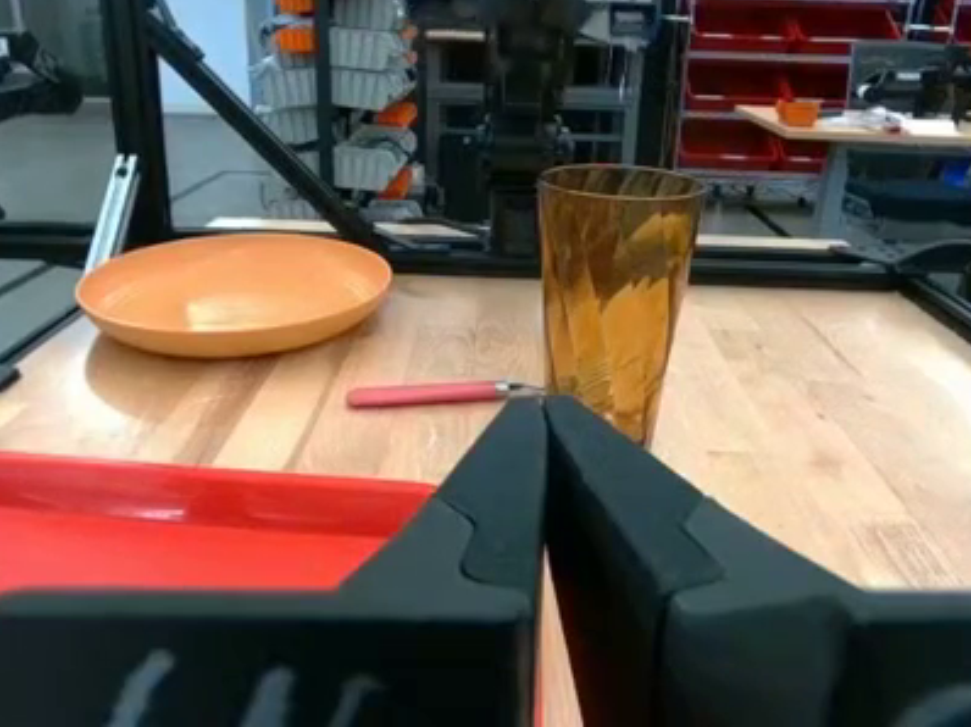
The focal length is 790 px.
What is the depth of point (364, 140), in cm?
278.0
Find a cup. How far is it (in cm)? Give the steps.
Position in the image: (616, 211)
Opposite edges: (545, 285), (677, 312)
Span in pixels = sqrt((677 - 545)^2 + (312 - 285)^2) = 135 px
Actual span ≈ 6.8 cm
Distance = focal length * actual span / span in pixels = 790 * 6.8 / 135 = 39.8 cm
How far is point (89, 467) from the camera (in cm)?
38.3
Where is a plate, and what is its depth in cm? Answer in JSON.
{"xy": [257, 291], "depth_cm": 67.4}
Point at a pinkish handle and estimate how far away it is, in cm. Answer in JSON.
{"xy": [437, 393], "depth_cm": 50.8}
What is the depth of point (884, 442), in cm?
46.9
